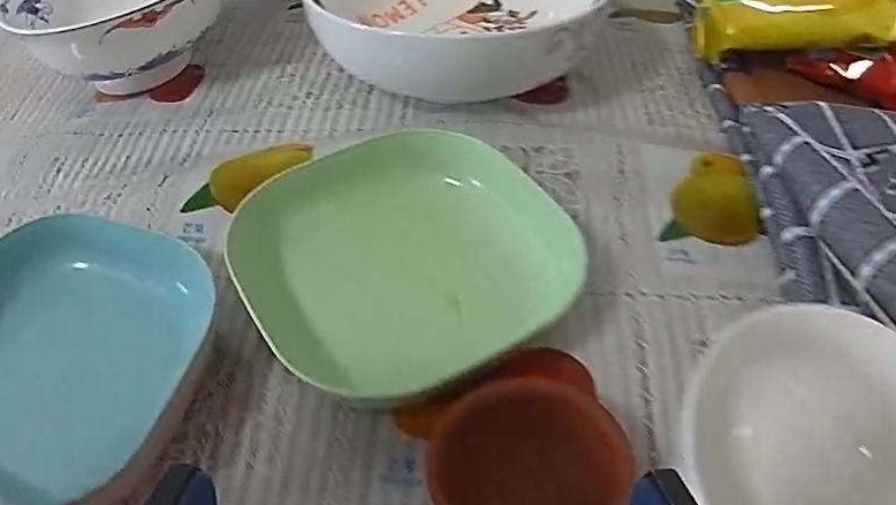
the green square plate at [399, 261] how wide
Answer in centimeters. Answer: 14.4 centimeters
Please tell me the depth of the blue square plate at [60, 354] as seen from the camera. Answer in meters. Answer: 0.294 meters
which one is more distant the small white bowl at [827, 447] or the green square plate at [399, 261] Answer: the green square plate
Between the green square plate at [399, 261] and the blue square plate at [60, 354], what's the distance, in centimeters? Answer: 16.5 centimeters
